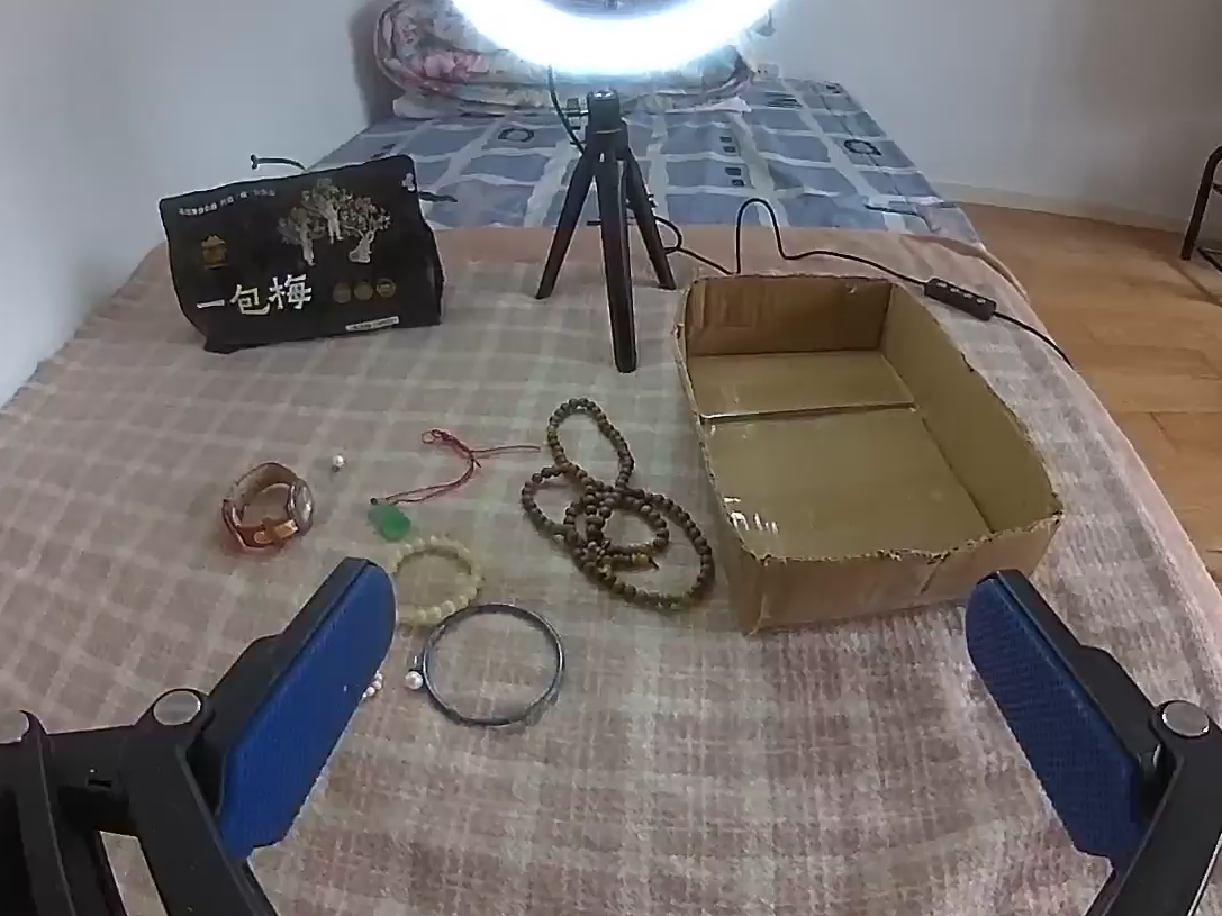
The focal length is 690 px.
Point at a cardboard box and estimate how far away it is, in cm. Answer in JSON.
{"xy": [871, 472], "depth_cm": 40.7}
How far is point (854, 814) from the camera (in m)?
0.236
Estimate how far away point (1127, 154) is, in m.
1.685
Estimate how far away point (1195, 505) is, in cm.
81.2
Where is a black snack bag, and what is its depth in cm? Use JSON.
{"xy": [322, 254], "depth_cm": 50.5}
